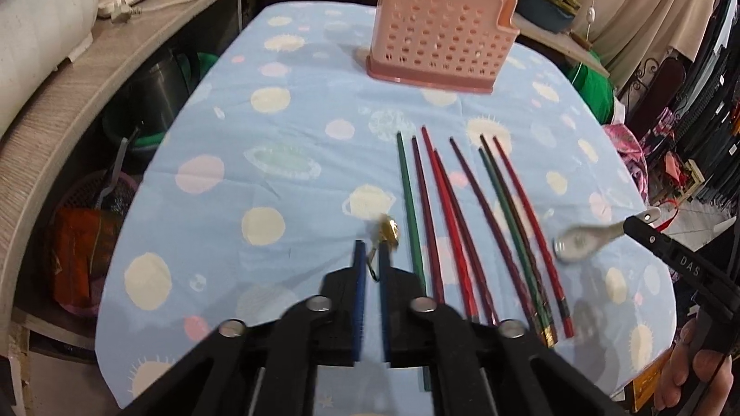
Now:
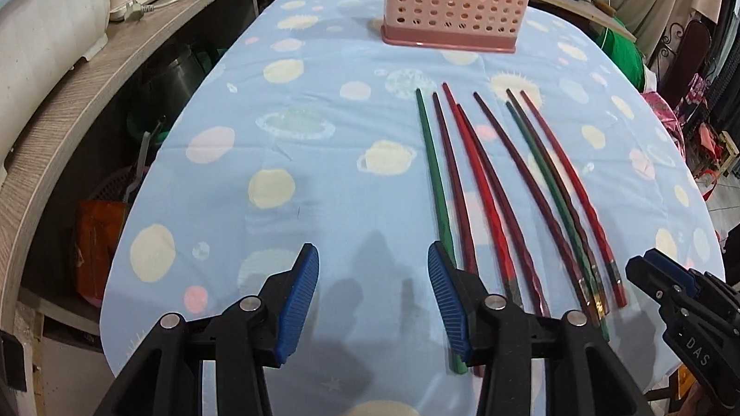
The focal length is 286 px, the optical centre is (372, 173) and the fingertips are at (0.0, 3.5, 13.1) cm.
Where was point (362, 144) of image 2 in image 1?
[346, 187]
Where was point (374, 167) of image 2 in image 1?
[358, 211]
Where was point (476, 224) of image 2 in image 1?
[446, 266]
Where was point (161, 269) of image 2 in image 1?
[158, 297]
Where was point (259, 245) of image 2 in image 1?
[255, 281]
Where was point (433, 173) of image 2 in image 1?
[409, 219]
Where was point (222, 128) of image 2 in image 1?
[211, 157]
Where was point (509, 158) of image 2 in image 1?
[477, 205]
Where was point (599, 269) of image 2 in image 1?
[551, 306]
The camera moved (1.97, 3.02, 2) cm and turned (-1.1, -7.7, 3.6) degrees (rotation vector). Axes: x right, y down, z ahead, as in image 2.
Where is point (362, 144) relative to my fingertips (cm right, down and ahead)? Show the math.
Same point in image 1: (346, 187)
Lens distortion: small
With the camera's turn undone = (346, 187) rotated by (1.1, 7.7, -3.6) degrees = (385, 182)
Parallax in y = 182 - 144 = 38 px
Pixels from centre = 182 - 173 = 9 px
Depth = (focal length · move down - pixels from centre · move ahead) / parallax = (286 · 3.02 - 9 · 2) / 38 = (863.72 - 18) / 38 = 845.72 / 38 = 22.3 cm
Right of the camera = (x - centre x) · depth / focal length = (362 - 372) · 22.3 / 286 = -0.8 cm
Down from the camera = (y - centre y) · depth / focal length = (144 - 173) · 22.3 / 286 = -2.3 cm
Offset = (right, down, depth) - fingertips = (-0.8, -2.3, 22.3) - (0.0, 3.5, 13.1) = (-0.8, -5.8, 9.2) cm
If I closed now, would that point be between the fingertips? no
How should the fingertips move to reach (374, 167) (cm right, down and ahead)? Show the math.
Same point in image 1: (358, 211)
Lens distortion: small
With the camera's turn undone = (358, 211) rotated by (1.1, 7.7, -3.6) degrees = (399, 205)
Parallax in y = 205 - 167 = 38 px
Pixels from centre = 205 - 173 = 32 px
Depth = (focal length · move down - pixels from centre · move ahead) / parallax = (286 · 3.02 - 32 · 2) / 38 = (863.72 - 64) / 38 = 799.72 / 38 = 21.0 cm
Right of the camera = (x - centre x) · depth / focal length = (374 - 372) · 21.0 / 286 = 0.1 cm
Down from the camera = (y - centre y) · depth / focal length = (167 - 173) · 21.0 / 286 = -0.4 cm
Offset = (right, down, depth) - fingertips = (0.1, -0.4, 21.0) - (0.0, 3.5, 13.1) = (0.1, -3.9, 7.9) cm
If I closed now, would that point be between the fingertips? no
